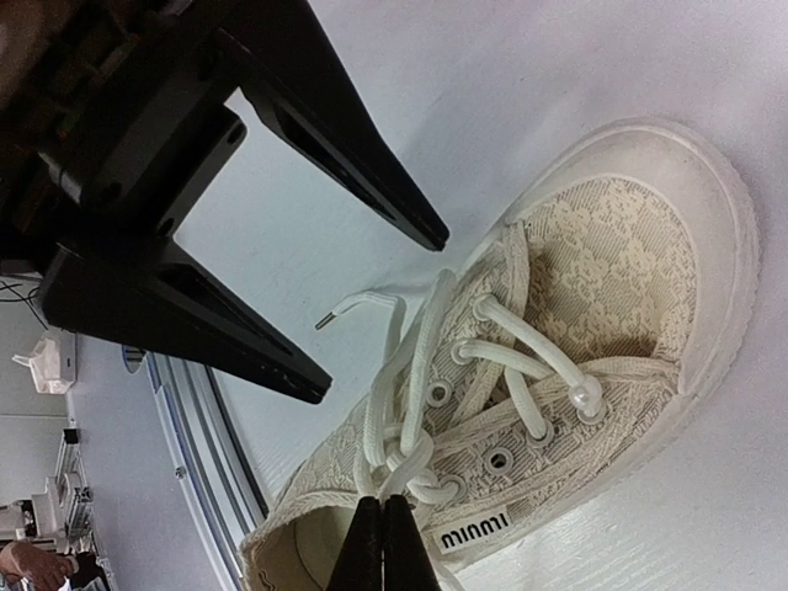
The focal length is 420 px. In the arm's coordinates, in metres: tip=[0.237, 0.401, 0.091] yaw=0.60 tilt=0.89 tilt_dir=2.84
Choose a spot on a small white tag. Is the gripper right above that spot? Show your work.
Small white tag: at (461, 534)
Going straight down, the gripper lands at: (453, 482)
Offset right in the image ≈ 0.001 m
Offset up in the image ≈ -0.018 m
Image right, in the arm's axes = (cos(yaw), sin(yaw)) = (cos(0.60), sin(0.60)) = (0.825, 0.565)
Image up, in the arm's axes = (-sin(yaw), cos(yaw)) = (-0.565, 0.825)
Move = offset right × image right + offset up × image up = 0.001 × (0.825, 0.565) + (-0.018) × (-0.565, 0.825) = (0.011, -0.014) m
New position = tip + move = (0.237, 0.401) + (0.011, -0.014) = (0.248, 0.387) m
Distance to move = √(0.011² + (-0.014)²) = 0.018 m
Lined up (within 0.02 m)? 0.018 < 0.02, so yes
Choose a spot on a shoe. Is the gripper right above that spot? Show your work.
Shoe: at (548, 368)
Going straight down, the gripper lands at: (453, 482)
Offset right in the image ≈ 0.026 m
Offset up in the image ≈ 0.034 m
Image right, in the arm's axes = (cos(yaw), sin(yaw)) = (cos(0.60), sin(0.60)) = (0.825, 0.565)
Image up, in the arm's axes = (-sin(yaw), cos(yaw)) = (-0.565, 0.825)
Move = offset right × image right + offset up × image up = 0.026 × (0.825, 0.565) + 0.034 × (-0.565, 0.825) = (0.002, 0.043) m
New position = tip + move = (0.237, 0.401) + (0.002, 0.043) = (0.239, 0.444) m
Distance to move = √(0.002² + 0.043²) = 0.043 m
Lined up (within 0.02 m)? 0.043 ≥ 0.02, so no
